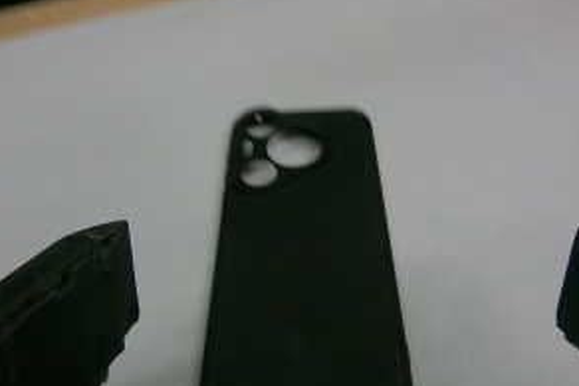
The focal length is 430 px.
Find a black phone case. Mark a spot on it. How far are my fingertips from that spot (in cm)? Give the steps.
Where the fingertips would meet: pixel (346, 248), depth ~ 11.2 cm
Black phone case: pixel (304, 274), depth ~ 17.8 cm
Ahead = object depth - fingertip depth = 17.8 - 11.2 = 6.6 cm
Right of the fingertips ~ -1.1 cm
Down from the fingertips ~ 1.4 cm
Total distance = sqrt(ahead**2 + right**2 + down**2) = sqrt(6.6**2 + (-1.1)**2 + 1.4**2) = 6.8 cm
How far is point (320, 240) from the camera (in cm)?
18.8
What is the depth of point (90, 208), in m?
0.21
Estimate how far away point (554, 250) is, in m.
0.19
